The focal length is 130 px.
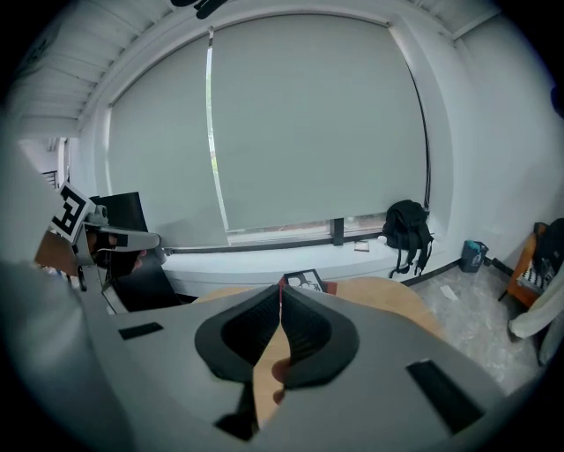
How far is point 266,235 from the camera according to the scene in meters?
1.140

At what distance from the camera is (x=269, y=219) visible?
90.6 centimetres

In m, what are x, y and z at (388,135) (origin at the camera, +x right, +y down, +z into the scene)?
(0.741, -0.611, 0.707)

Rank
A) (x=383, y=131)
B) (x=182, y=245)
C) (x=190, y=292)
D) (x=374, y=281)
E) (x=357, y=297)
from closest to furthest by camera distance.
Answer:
(x=357, y=297) → (x=374, y=281) → (x=383, y=131) → (x=190, y=292) → (x=182, y=245)

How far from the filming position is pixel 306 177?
2.689 feet

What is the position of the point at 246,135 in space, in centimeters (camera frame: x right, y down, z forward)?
(-23.9, -54.8, 75.2)

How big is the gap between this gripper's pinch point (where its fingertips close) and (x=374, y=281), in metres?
0.609

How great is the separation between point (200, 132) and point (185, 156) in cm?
20.6

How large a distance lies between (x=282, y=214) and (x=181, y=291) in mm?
1096

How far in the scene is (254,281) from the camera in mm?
812

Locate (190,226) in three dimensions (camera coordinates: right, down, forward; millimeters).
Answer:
(-746, 39, 947)

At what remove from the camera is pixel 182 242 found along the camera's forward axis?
992 mm

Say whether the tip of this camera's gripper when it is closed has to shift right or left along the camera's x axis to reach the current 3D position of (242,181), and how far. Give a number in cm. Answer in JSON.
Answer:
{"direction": "left", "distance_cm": 26.2}

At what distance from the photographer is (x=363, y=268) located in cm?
75.6

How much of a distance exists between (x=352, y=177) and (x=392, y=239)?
51.4 centimetres

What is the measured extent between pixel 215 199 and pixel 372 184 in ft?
3.634

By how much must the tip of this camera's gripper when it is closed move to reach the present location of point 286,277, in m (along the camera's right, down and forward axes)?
(0.020, 0.195, 0.460)

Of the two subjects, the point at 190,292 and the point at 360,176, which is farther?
the point at 190,292

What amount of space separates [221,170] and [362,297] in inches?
40.95

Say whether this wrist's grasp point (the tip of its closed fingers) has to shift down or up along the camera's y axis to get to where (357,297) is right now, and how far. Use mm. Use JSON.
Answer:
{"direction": "down", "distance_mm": 244}

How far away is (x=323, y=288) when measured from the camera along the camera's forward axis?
475 mm

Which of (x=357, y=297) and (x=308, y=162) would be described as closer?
(x=357, y=297)

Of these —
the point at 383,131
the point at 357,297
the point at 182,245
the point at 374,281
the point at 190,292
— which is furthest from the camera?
the point at 182,245

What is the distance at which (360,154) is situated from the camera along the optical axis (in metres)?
0.763

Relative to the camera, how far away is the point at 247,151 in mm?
782

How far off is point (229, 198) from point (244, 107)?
61.9 centimetres
